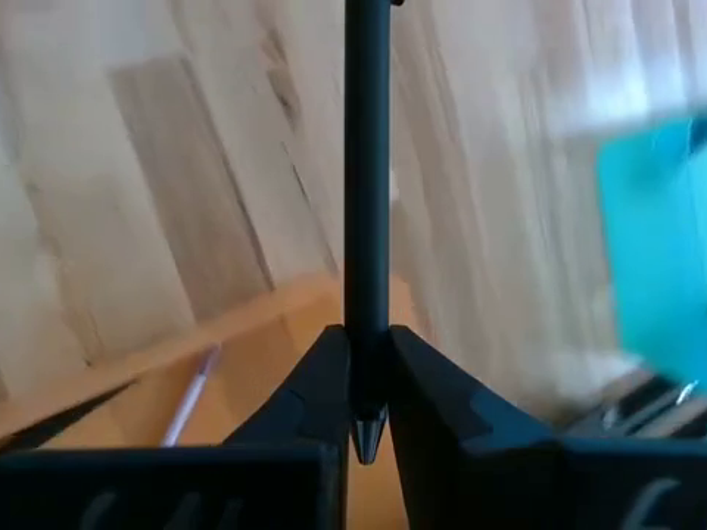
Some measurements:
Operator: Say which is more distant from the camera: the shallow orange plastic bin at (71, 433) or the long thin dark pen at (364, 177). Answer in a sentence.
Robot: Of the shallow orange plastic bin at (71, 433) and the long thin dark pen at (364, 177), the more remote from the camera is the shallow orange plastic bin.
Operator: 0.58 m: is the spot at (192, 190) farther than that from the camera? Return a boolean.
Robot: False
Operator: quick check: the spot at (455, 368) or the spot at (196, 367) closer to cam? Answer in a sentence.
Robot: For the spot at (455, 368) versus the spot at (196, 367), closer to the camera is the spot at (455, 368).
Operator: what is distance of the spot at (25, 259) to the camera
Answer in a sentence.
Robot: The camera is separated from the spot at (25, 259) by 0.205 m.
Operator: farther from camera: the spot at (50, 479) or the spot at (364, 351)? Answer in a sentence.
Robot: Of the spot at (50, 479) and the spot at (364, 351), the one farther from the camera is the spot at (364, 351).
